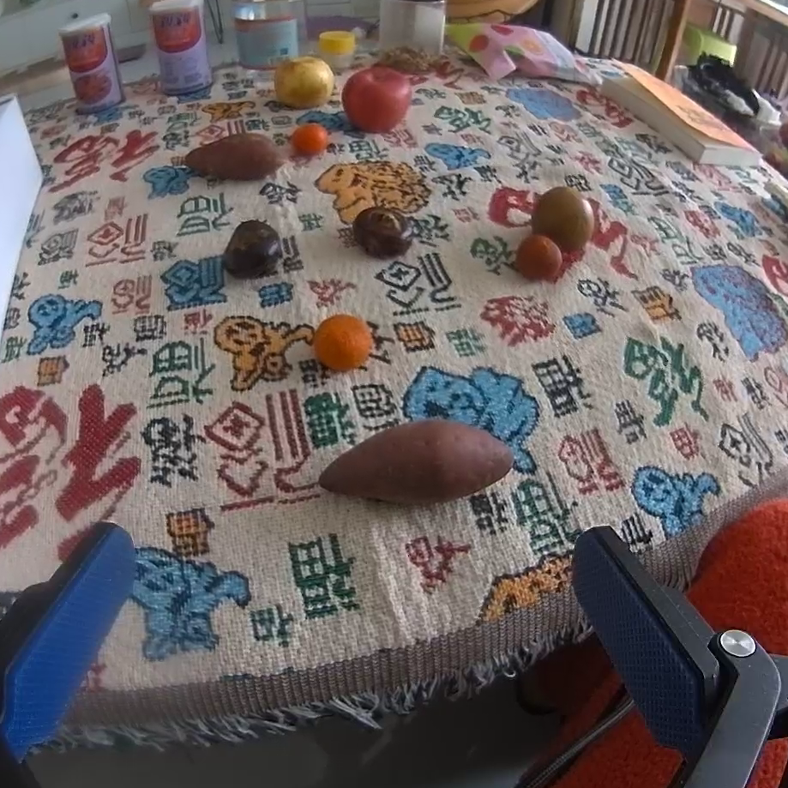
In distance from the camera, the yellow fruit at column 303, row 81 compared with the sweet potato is farther.
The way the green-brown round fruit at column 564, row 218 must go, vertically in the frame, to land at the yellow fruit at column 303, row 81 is up.
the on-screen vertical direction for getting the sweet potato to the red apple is up
